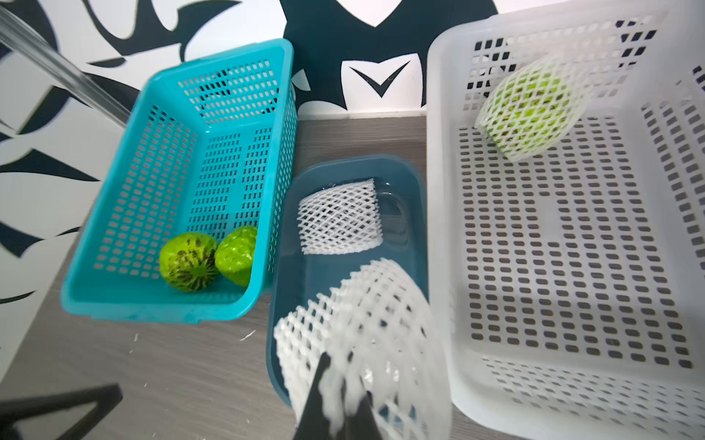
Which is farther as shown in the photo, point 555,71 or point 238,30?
point 238,30

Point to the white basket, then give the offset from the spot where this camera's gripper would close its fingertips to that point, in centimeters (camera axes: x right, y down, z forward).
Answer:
(438, 190), offset (8.2, -7.5, 11.0)

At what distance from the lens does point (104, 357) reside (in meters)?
0.378

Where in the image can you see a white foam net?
(366,323)

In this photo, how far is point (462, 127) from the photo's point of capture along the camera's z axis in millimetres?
333

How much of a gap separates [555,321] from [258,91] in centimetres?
47.2

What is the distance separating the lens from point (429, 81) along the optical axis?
0.251m

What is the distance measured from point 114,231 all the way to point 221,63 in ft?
0.873

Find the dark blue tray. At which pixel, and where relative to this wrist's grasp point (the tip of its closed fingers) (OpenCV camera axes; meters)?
(274, 304), offset (-0.066, 0.028, 0.156)

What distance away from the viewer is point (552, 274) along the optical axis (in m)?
0.251

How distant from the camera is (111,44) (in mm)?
401

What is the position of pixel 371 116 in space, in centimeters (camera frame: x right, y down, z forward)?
(5.1, -16.0, 40.1)

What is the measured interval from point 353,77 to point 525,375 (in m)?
0.384

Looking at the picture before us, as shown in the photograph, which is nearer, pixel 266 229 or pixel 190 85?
pixel 266 229

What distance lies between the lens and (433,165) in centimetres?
21.5

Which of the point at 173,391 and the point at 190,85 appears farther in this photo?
the point at 190,85

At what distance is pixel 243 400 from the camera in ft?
0.983

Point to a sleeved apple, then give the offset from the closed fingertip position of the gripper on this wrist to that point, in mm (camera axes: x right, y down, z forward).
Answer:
(530, 110), offset (194, -157, 156)

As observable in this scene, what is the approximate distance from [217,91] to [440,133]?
0.363 meters

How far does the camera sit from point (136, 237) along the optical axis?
349 millimetres

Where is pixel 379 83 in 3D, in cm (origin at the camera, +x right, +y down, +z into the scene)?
(6.0, -19.3, 36.9)
